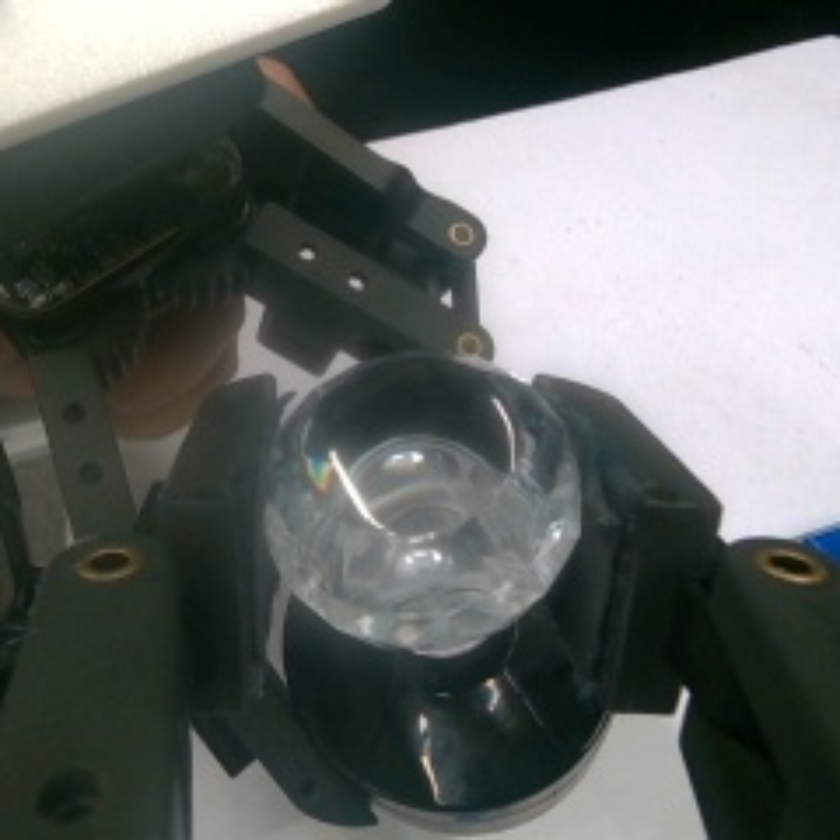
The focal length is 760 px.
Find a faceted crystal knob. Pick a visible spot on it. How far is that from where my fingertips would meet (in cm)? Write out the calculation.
Where the fingertips would meet: at (401, 463), depth ~ 11.2 cm
Faceted crystal knob: at (421, 502), depth ~ 8.8 cm
Forward = object depth - fingertip depth = 8.8 - 11.2 = -2.4 cm
Right of the fingertips ~ 0.0 cm
Down from the fingertips ~ 0.3 cm
Straight-line distance = sqrt(forward**2 + right**2 + down**2) = sqrt((-2.4)**2 + 0.0**2 + 0.3**2) = 2.4 cm
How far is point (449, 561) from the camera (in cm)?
8.4
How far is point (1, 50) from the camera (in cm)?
7.3
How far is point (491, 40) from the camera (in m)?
1.03
